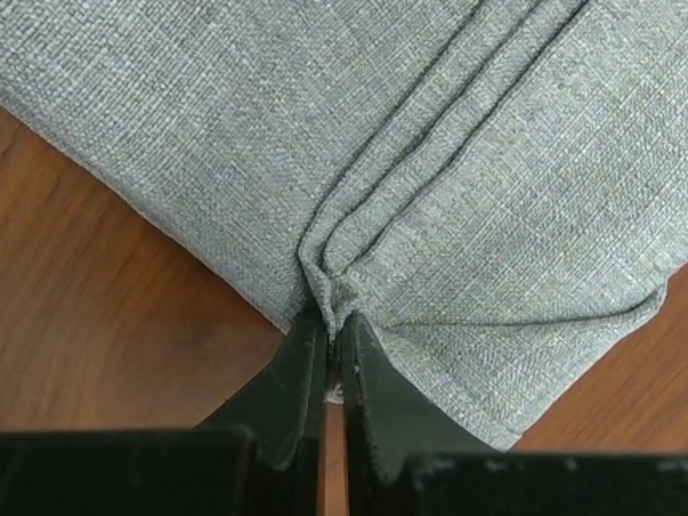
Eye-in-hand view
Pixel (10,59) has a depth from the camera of 110 mm.
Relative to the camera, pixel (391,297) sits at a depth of 150 mm.
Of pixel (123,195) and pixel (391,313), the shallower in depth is pixel (123,195).
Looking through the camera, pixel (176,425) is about 161 mm away.
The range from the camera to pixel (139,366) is 146 mm.
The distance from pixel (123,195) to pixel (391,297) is 65 mm.
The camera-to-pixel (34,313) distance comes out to 134 mm.
